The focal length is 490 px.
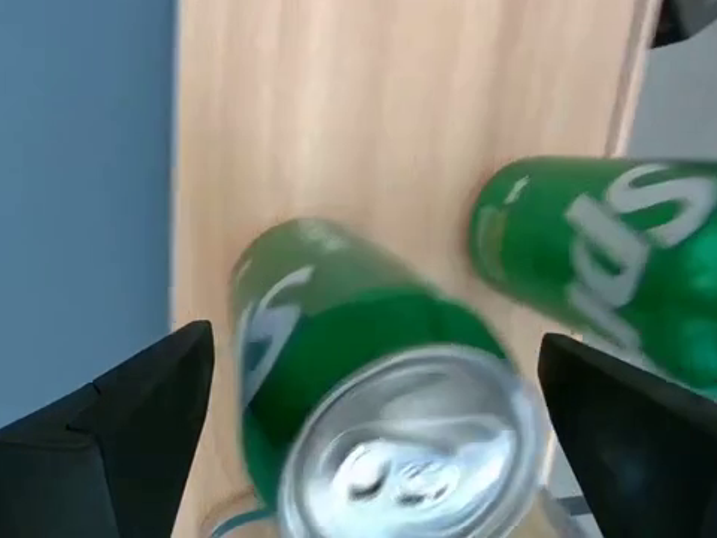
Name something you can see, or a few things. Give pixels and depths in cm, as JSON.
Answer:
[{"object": "green can", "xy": [377, 395], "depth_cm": 9.6}]

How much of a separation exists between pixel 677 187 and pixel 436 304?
79mm

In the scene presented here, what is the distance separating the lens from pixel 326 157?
200 millimetres

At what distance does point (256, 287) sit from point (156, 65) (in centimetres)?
13.1

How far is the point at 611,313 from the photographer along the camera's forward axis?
14.2 cm

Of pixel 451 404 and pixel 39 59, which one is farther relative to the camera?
pixel 39 59

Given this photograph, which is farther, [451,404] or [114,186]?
[114,186]

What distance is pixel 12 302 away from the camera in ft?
0.713

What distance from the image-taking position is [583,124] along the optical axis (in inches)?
9.22

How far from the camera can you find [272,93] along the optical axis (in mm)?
188

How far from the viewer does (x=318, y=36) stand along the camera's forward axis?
188 mm

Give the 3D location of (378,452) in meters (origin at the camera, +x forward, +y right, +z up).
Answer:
(0.099, 0.004, -0.037)

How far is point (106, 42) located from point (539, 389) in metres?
0.265

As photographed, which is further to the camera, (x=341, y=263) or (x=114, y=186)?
(x=114, y=186)

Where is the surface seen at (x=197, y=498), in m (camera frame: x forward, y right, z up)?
(0.221, -0.075, -0.107)

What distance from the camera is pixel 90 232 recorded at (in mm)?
221

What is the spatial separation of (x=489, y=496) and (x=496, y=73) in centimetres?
17.6

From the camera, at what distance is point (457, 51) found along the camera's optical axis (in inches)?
8.17
